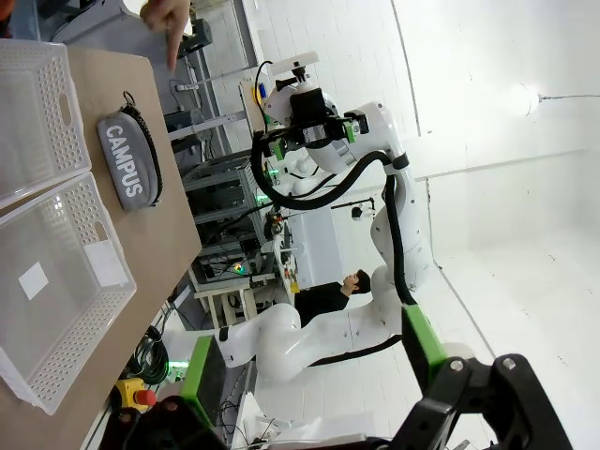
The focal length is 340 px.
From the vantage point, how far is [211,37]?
3.354 metres

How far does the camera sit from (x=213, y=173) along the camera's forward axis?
2.639 meters

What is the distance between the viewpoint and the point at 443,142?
13.045 ft

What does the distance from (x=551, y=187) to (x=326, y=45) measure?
3.676 metres

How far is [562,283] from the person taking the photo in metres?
3.176

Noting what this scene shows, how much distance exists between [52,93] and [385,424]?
2.915 metres

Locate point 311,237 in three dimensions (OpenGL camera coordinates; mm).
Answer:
(81, -54, -2516)

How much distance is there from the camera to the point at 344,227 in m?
4.235

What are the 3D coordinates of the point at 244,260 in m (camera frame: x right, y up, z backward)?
(-0.421, -0.223, -2.511)

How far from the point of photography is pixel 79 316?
44.9 cm

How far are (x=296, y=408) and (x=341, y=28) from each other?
4163mm

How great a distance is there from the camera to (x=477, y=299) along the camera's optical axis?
3532 millimetres

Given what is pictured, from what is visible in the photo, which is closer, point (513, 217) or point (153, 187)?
point (153, 187)

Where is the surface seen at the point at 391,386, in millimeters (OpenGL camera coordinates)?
(814, -1404, -2768)

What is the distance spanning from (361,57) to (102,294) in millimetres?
4027

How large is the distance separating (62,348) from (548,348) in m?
3.585

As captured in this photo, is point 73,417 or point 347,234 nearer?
point 73,417

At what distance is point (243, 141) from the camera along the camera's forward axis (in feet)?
13.433

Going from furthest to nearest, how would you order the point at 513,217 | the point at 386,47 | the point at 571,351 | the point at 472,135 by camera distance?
1. the point at 513,217
2. the point at 472,135
3. the point at 386,47
4. the point at 571,351

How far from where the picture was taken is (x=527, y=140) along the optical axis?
375.9 centimetres

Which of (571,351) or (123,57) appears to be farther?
(571,351)

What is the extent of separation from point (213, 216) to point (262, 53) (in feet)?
8.142

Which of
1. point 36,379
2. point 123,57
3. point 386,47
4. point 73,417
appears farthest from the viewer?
point 386,47
